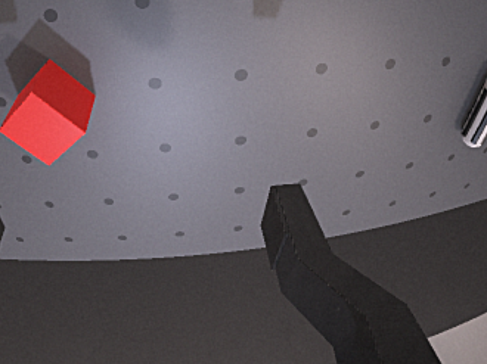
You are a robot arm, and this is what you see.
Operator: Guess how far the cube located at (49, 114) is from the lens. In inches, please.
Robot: around 5.2in
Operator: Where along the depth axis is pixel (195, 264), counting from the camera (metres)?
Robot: around 1.612m
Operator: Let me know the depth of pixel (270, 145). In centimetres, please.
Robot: around 20.6cm
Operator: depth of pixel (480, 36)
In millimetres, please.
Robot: around 176mm
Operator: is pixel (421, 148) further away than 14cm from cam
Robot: yes
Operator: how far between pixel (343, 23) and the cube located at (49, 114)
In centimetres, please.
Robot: around 14.0cm
